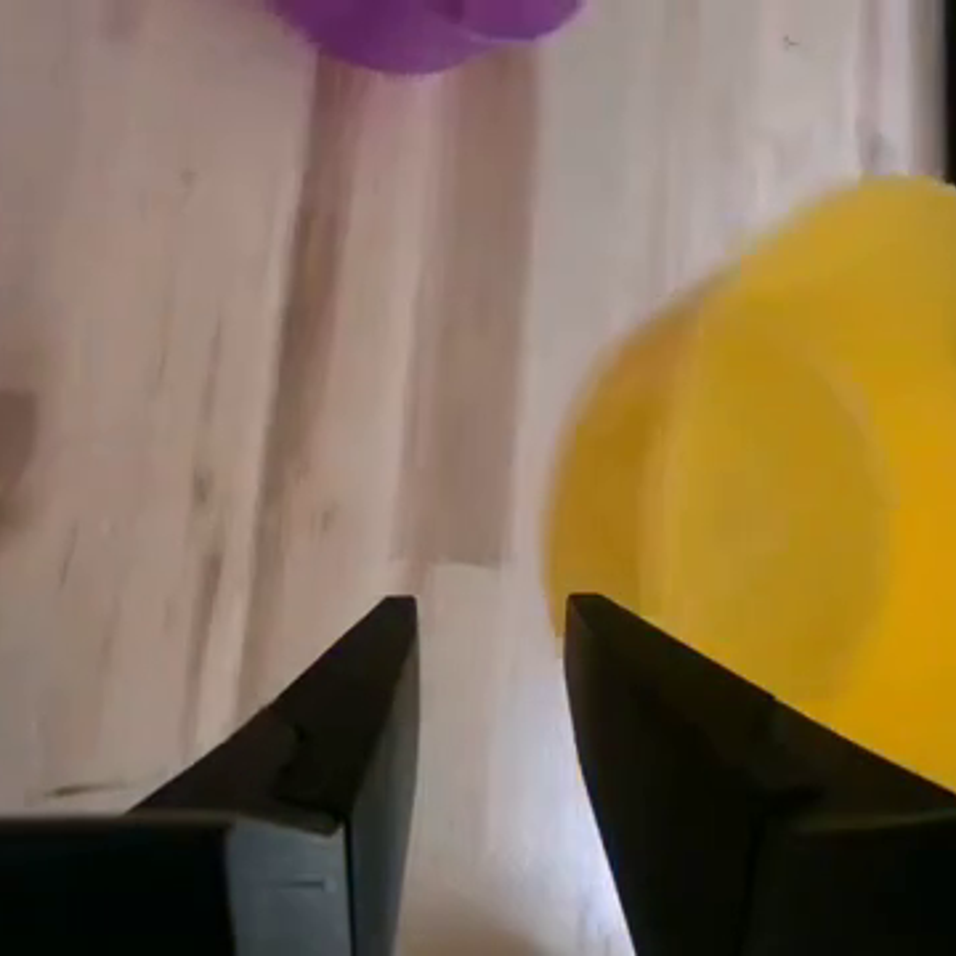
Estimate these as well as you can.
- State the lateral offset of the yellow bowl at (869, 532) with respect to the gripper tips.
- Right 0.086 meters.
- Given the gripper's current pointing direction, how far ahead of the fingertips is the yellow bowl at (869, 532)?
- 0.076 meters.
